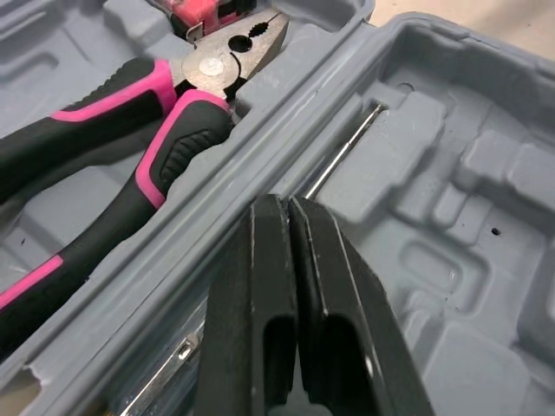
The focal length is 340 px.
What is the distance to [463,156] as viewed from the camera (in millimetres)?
114

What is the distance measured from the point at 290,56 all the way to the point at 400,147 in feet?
0.17

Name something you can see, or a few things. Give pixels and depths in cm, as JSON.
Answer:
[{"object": "thin metal shaft", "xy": [347, 147], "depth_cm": 11.0}]

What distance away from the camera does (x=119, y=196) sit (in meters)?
0.10

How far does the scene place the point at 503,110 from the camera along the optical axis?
129 mm

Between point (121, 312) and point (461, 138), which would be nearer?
point (121, 312)

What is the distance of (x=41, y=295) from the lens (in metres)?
0.08

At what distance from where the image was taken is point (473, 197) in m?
0.11

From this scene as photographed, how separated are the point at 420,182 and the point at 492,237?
0.094 ft

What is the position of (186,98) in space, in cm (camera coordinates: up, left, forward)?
(3.6, 3.1, 11.3)

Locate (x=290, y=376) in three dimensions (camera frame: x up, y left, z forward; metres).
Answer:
(-0.031, -0.002, 0.062)

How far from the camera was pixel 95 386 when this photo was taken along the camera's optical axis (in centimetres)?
7.0

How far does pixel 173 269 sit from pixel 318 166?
0.05 m

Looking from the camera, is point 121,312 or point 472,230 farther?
point 472,230

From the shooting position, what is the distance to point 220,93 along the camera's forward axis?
0.12m

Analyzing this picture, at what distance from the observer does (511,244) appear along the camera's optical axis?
0.11 m

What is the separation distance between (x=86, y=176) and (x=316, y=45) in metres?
0.09
